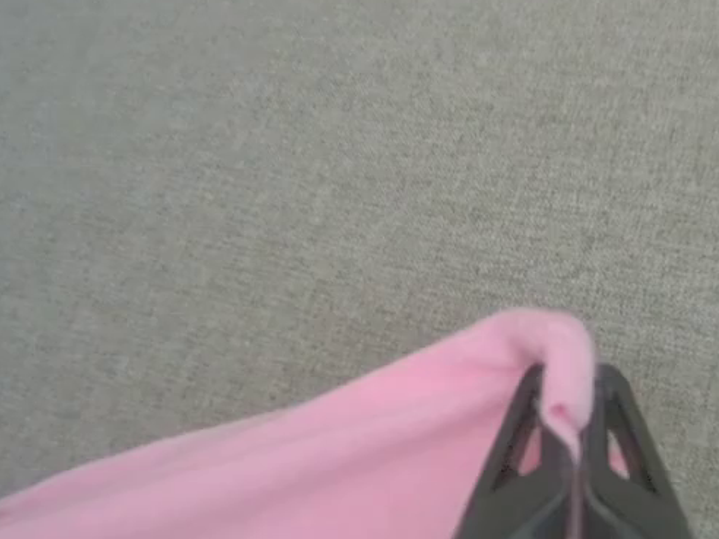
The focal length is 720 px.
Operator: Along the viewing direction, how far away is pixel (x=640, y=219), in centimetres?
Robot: Its depth is about 15.2 centimetres.
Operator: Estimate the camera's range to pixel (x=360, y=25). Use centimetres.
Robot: The camera is 21.4 centimetres from pixel (x=360, y=25).
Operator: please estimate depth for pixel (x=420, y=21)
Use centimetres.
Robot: It's 20.7 centimetres away.
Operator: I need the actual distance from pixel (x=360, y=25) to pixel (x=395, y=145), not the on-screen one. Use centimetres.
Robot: 4.7 centimetres or so.
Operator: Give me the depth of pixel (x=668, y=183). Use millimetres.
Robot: The camera is 153 millimetres from pixel (x=668, y=183).
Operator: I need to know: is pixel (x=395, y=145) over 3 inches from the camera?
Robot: yes
